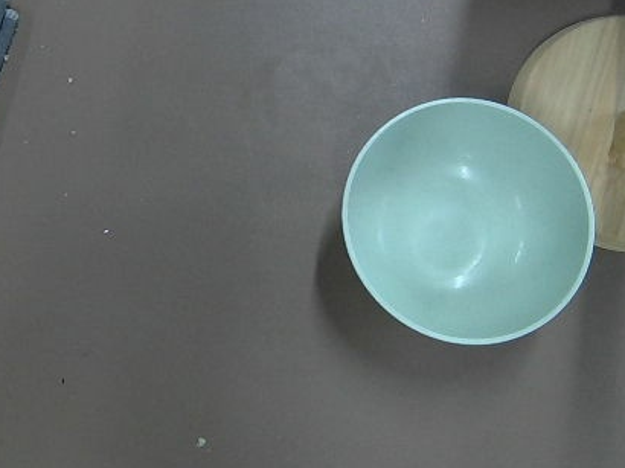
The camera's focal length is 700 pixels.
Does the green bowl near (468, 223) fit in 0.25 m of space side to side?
yep

